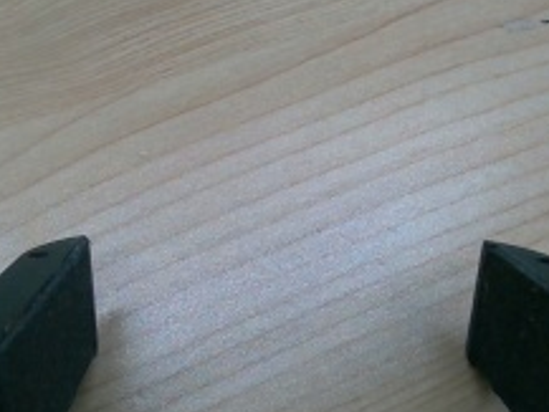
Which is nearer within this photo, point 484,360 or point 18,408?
point 18,408

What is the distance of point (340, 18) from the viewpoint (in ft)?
0.525

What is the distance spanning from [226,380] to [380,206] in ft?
0.177

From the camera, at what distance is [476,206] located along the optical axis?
0.133m

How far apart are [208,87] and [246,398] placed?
79 millimetres

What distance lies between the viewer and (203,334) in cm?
11.2

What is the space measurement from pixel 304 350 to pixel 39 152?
0.078 metres

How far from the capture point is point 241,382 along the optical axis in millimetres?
108

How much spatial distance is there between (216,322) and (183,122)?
0.052 metres

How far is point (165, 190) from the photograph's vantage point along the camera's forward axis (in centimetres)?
12.7

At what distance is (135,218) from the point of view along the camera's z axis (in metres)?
0.123

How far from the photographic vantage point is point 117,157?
13.0 centimetres

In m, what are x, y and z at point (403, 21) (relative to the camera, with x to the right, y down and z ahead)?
(0.036, -0.052, 0.162)

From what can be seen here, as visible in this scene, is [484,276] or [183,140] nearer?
[484,276]

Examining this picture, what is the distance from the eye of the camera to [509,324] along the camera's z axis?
3.25 inches

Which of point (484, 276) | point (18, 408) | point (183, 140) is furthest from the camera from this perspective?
point (183, 140)

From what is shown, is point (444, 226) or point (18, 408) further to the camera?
point (444, 226)

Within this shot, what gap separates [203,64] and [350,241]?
62mm

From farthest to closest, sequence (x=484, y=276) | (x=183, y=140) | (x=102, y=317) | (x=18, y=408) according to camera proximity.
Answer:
(x=183, y=140), (x=102, y=317), (x=484, y=276), (x=18, y=408)

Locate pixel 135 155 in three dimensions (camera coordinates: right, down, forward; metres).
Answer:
(-0.034, -0.012, 0.131)

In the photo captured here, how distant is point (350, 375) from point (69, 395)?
5.7cm

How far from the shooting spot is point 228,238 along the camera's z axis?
0.123 metres

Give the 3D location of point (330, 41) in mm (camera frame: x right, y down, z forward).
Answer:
(15, -45, 156)
